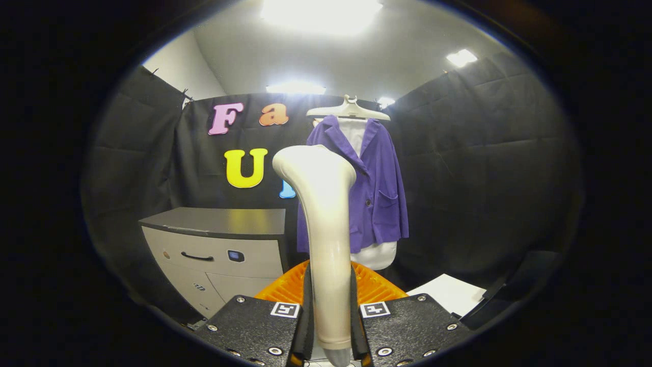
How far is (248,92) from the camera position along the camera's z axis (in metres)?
2.37

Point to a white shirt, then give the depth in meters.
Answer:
[377, 254], 0.634 meters

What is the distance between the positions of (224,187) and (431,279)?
1.53 meters

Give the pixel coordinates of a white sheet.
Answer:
(448, 295)

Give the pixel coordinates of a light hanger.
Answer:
(349, 109)

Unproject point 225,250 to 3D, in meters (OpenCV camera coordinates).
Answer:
(-0.282, 0.184, 0.355)

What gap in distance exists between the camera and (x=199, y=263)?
0.34m

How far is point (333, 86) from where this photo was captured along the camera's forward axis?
263.2cm

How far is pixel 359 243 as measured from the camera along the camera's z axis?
0.59m

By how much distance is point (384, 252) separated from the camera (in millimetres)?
639

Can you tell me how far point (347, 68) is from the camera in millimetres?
1986

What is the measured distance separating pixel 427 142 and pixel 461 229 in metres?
0.65

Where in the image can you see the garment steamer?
(323, 224)

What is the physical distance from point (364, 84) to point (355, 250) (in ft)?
10.62

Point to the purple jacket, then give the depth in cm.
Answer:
(374, 188), 62.7 cm

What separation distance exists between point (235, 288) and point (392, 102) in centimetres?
181.5

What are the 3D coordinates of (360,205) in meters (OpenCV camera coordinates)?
(0.112, 0.064, 0.608)

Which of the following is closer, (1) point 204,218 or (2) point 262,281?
(2) point 262,281

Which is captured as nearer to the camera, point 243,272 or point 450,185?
point 243,272

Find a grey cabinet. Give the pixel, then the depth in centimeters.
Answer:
[219,250], 35.1 centimeters

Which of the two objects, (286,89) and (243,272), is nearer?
(243,272)

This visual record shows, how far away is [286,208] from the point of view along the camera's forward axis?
1.15 metres

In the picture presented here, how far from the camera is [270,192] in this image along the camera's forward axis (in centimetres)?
111.1
